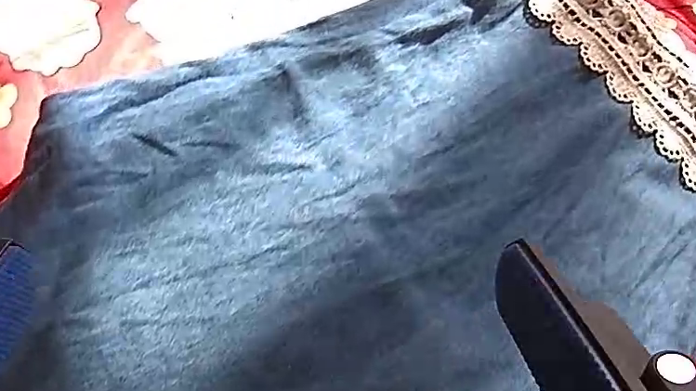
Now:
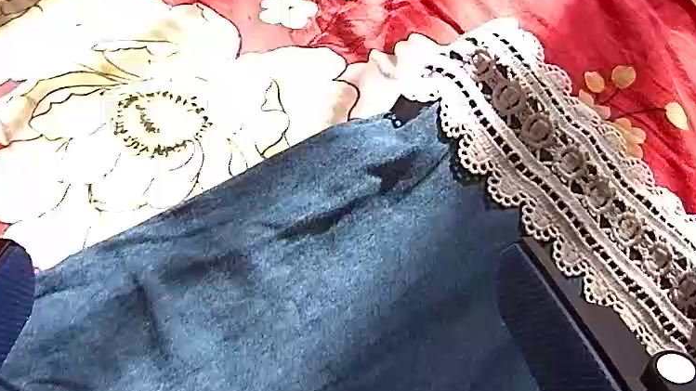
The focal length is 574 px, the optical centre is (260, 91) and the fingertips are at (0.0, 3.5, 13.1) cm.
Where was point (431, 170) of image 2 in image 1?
[509, 13]
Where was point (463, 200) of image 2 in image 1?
[534, 37]
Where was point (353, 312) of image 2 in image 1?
[455, 100]
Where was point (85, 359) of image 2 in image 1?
[235, 125]
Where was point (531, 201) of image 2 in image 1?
[587, 42]
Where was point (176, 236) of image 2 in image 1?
[310, 43]
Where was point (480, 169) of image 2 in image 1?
[546, 17]
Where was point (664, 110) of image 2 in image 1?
[691, 7]
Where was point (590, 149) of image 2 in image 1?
[631, 12]
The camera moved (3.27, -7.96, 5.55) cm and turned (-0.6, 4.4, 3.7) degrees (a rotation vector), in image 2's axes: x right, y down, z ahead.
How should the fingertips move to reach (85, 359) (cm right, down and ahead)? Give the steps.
In image 1: (235, 125)
Lens distortion: too large to triangulate
Estimated depth ~ 17.2 cm
Right of the camera ~ -5.9 cm
Down from the camera ~ 9.1 cm
Offset = (right, down, depth) - fingertips = (-5.9, 9.1, 17.2) - (0.0, 3.5, 13.1) = (-5.9, 5.6, 4.1) cm
Is that point where the fingertips would close? no
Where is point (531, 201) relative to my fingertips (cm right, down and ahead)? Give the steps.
In image 1: (587, 42)
Lens distortion: too large to triangulate
Estimated depth ~ 20.5 cm
Right of the camera ~ 10.6 cm
Down from the camera ~ 4.3 cm
Offset = (right, down, depth) - fingertips = (10.6, 4.3, 20.5) - (0.0, 3.5, 13.1) = (10.6, 0.8, 7.4) cm
Is that point where the fingertips would close? no
